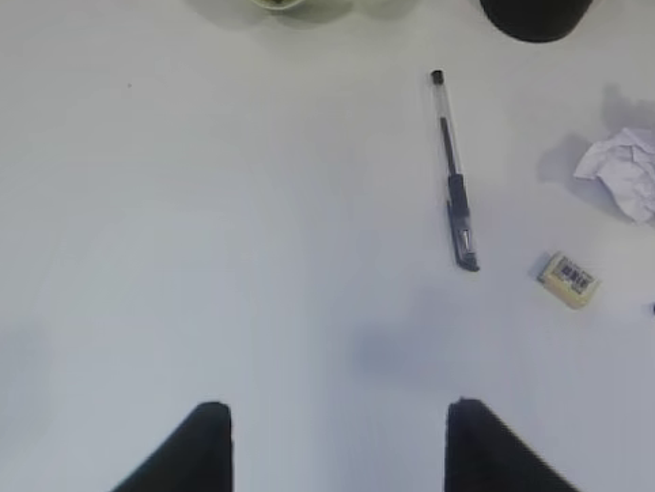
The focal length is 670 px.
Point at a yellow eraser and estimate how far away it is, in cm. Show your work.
Position in the image: (574, 284)
Edges: (547, 266), (591, 298)
Span in pixels = √((591 − 547)² + (298 − 266)²) = 54 px
True span ≈ 3.3 cm
Distance = focal length × true span ÷ span in pixels = 670 × 3.3 ÷ 54 = 40.9 cm
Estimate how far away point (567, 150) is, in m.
0.465
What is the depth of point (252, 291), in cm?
40.3
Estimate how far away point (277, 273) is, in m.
0.409
